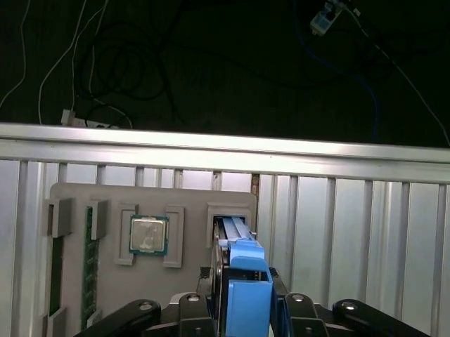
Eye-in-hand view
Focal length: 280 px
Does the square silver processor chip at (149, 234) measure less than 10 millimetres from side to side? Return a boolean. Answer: False
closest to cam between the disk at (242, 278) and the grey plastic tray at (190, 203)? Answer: The disk
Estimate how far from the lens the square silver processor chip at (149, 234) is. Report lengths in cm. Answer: 27 centimetres
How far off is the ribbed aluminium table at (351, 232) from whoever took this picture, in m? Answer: 0.29 metres
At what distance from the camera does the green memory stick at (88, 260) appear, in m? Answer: 0.26 metres
